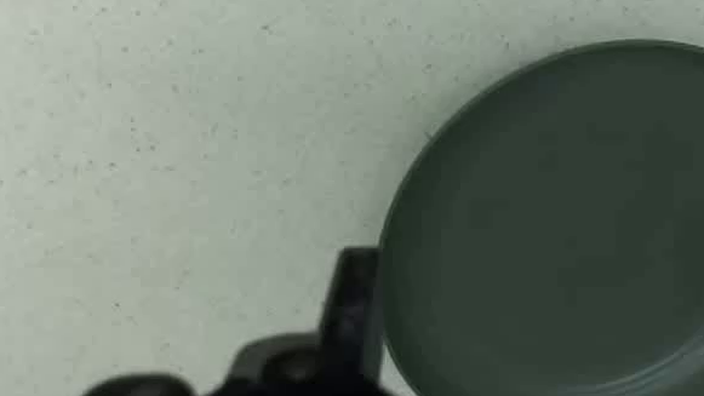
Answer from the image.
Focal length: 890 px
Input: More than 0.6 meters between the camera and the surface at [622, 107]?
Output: no
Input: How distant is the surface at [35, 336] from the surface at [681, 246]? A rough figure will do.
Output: approximately 0.36 meters
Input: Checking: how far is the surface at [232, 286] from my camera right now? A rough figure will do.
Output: approximately 0.49 meters
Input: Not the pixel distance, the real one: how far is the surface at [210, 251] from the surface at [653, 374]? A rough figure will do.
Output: approximately 0.28 meters
